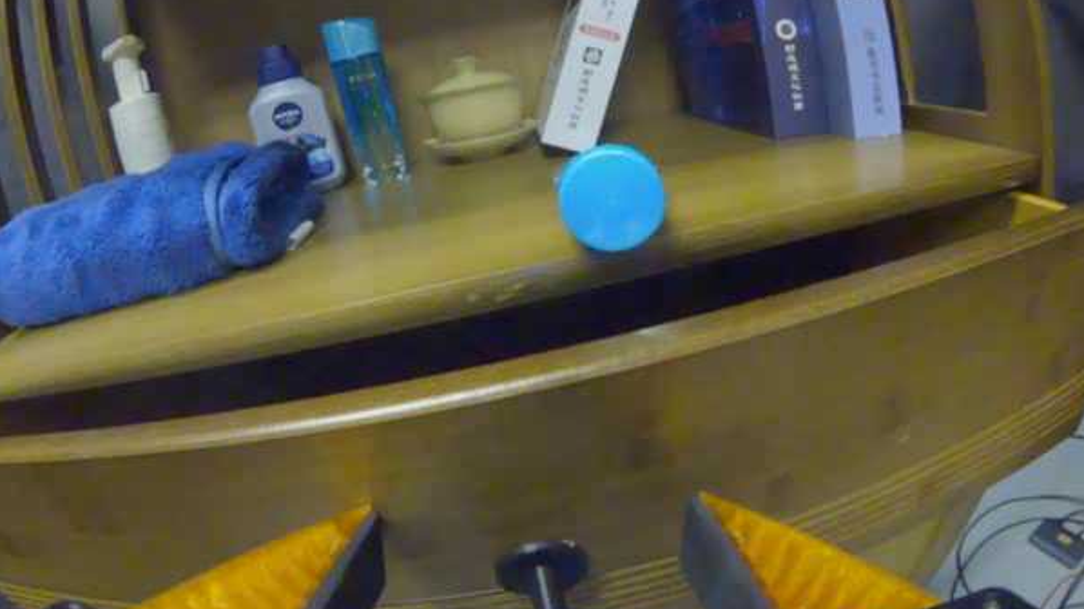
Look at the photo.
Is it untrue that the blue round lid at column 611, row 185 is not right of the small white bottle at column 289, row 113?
yes
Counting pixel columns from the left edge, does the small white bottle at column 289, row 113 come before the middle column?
yes
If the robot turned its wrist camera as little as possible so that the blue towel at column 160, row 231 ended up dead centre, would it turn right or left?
left
